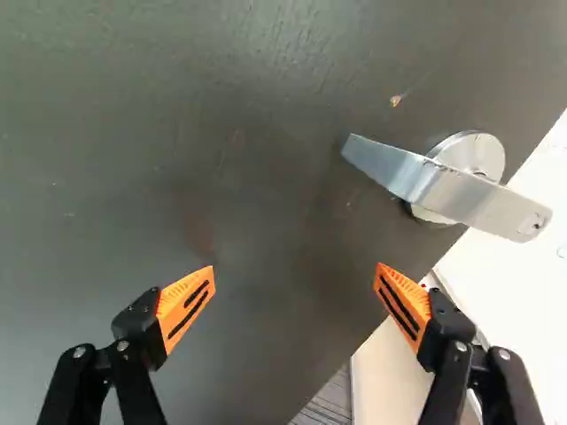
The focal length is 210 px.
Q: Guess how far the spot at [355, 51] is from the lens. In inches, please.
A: 4.7
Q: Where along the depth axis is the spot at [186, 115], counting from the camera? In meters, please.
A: 0.121
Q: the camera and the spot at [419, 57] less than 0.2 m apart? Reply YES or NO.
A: YES
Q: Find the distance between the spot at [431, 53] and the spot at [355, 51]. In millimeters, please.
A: 49
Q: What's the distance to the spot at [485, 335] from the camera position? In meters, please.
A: 0.461
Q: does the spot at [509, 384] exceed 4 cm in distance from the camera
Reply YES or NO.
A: YES
